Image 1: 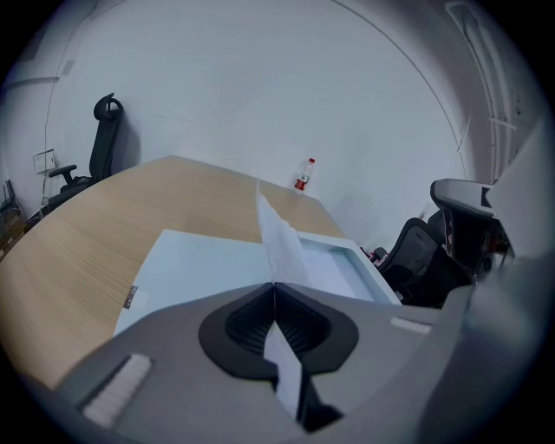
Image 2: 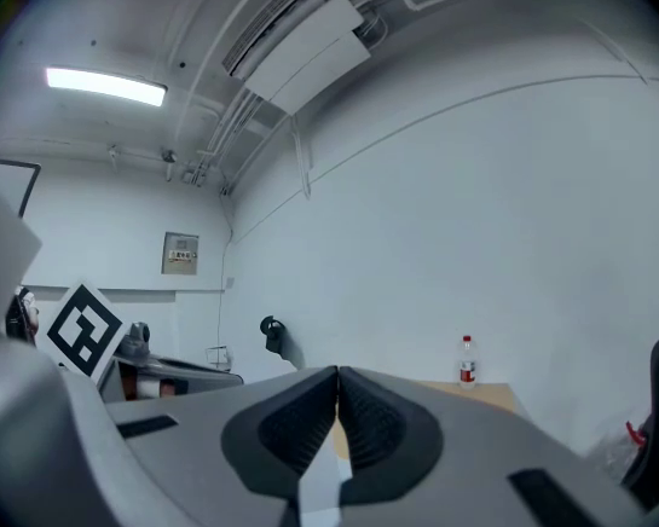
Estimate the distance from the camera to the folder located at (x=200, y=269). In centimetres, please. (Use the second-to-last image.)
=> Roughly 20.2 cm from the viewpoint.
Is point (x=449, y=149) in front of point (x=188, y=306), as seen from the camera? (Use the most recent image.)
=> yes
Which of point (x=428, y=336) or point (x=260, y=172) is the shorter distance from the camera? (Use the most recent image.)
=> That's point (x=428, y=336).
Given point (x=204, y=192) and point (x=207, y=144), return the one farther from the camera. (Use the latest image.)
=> Point (x=204, y=192) is more distant.
